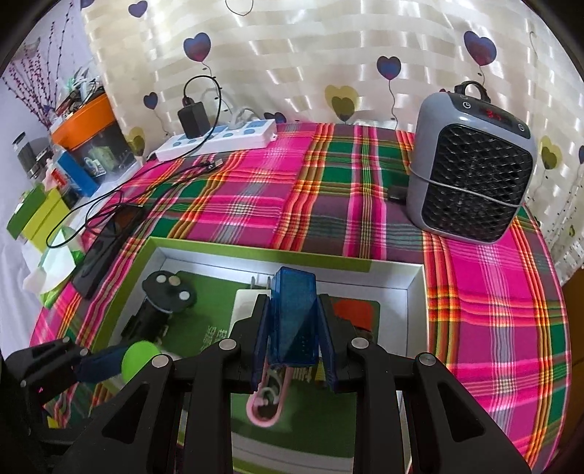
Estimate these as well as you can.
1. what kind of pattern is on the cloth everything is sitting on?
plaid
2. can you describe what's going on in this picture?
a black gripper is holding a dark blue object over an open box with a few assorted items in it. around the box there's a grey speaker-like or heater-like unit, some black cables and a clear container with an orange top. the wall or curtain behind is pale with a heart pattern.
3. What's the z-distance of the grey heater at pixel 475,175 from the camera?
approx. 12 centimetres
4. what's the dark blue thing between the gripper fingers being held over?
a green-rimmed box of odds and ends
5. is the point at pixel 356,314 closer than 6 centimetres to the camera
no
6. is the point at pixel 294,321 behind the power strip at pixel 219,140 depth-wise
no
